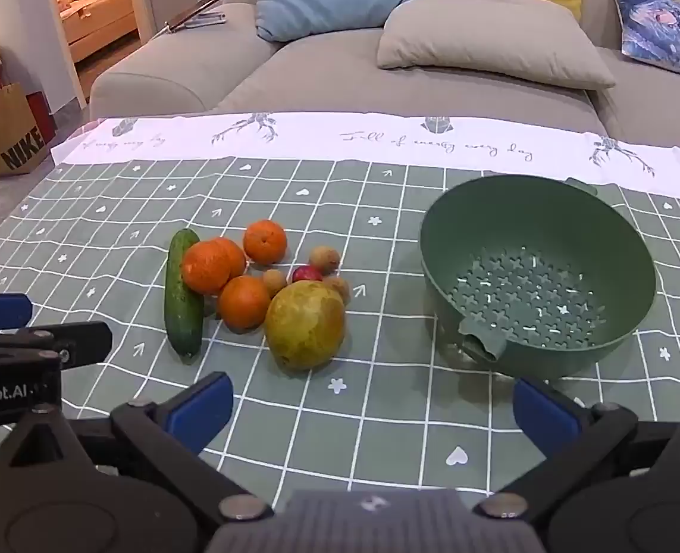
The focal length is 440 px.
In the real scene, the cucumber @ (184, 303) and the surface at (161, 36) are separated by 34.5 inches, point to point.
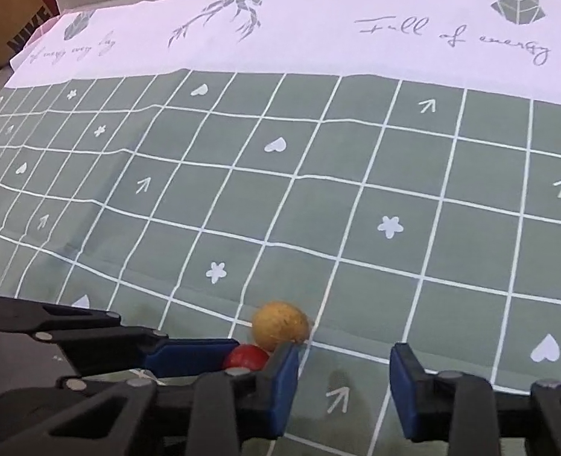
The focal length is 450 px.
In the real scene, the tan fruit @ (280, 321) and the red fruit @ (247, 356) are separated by 1.0 inches, point to point.
